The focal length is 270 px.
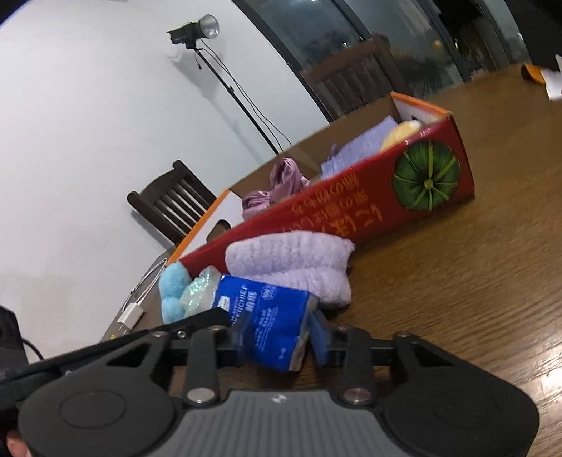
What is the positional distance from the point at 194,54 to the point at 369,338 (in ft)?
6.784

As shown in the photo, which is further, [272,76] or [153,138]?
[272,76]

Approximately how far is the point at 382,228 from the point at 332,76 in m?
1.049

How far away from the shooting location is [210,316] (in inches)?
5.73

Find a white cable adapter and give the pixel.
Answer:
(131, 315)

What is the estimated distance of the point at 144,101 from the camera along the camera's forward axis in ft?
3.716

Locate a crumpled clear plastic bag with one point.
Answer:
[199,288]

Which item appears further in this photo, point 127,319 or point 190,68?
point 190,68

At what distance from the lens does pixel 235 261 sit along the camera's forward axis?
202 mm

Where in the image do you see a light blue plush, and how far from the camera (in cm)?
(174,290), 23.1 cm

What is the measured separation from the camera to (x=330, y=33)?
5.113 ft

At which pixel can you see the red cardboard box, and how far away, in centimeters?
[351,207], 19.9 centimeters

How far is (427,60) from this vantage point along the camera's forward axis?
153.3cm

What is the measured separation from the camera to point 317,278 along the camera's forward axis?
0.173 m

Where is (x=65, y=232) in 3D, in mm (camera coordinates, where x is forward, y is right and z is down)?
(586, -628, -6)

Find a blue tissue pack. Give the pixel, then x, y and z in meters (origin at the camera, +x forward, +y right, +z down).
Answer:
[269, 318], at (0.144, -0.007, 0.051)

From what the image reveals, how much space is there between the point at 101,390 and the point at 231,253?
165mm

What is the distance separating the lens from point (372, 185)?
0.185 meters

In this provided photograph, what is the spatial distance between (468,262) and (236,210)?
369 millimetres

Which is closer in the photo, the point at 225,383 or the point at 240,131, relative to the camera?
the point at 225,383

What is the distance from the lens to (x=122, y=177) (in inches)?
33.84

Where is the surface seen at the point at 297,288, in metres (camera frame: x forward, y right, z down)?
(0.177, 0.011, 0.040)

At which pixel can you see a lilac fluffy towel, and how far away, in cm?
[294, 265], 18.1 cm
